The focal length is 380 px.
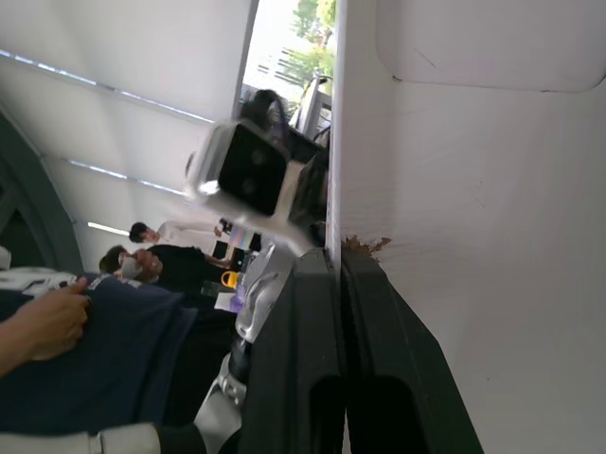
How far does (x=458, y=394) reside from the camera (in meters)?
0.060

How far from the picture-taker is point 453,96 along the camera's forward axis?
0.131 meters

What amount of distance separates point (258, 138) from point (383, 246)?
0.368 ft

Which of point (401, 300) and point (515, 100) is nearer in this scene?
point (401, 300)

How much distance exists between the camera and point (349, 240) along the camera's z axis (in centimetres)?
11.1

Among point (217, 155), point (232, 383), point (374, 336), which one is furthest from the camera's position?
point (232, 383)

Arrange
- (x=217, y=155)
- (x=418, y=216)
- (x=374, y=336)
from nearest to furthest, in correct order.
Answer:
(x=374, y=336) < (x=418, y=216) < (x=217, y=155)

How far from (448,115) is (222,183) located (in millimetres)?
108

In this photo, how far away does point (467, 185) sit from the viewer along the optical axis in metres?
0.124

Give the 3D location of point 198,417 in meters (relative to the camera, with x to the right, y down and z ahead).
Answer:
(-0.093, 0.178, 0.345)

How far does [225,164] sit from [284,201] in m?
0.043

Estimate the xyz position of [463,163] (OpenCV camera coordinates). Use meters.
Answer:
(0.056, -0.022, 0.126)

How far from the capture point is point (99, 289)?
0.877 m

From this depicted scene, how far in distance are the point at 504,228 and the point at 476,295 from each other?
0.081 feet

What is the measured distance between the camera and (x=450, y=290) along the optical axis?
119 mm

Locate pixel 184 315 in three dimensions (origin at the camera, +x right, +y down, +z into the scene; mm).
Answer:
(-274, 213, 896)

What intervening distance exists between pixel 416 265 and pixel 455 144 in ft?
0.147

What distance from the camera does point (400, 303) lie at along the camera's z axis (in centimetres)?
7.3

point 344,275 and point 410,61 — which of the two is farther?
point 410,61

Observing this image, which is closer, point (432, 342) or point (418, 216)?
point (432, 342)

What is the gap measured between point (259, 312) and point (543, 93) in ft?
0.753

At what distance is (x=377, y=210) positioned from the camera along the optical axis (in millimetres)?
117

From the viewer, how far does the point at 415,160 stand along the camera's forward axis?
123 mm
